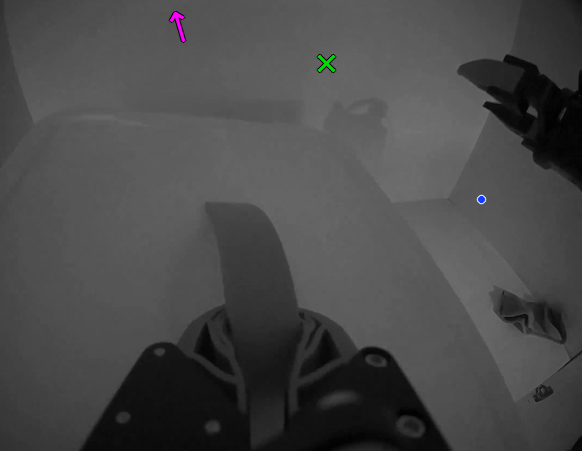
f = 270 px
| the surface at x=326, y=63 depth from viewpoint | 440 millimeters |
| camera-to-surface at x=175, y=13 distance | 330 millimeters |
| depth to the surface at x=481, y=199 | 654 millimeters |
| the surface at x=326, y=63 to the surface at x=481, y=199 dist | 525 millimeters |
